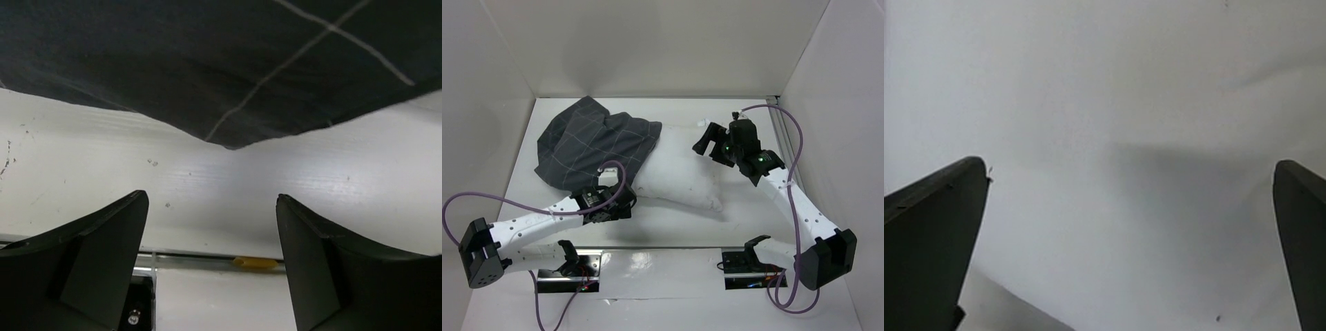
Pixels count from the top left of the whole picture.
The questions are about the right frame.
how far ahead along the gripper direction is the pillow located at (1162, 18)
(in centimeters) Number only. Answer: 7.4
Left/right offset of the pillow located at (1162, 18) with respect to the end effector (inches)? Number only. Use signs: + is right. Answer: 0.5
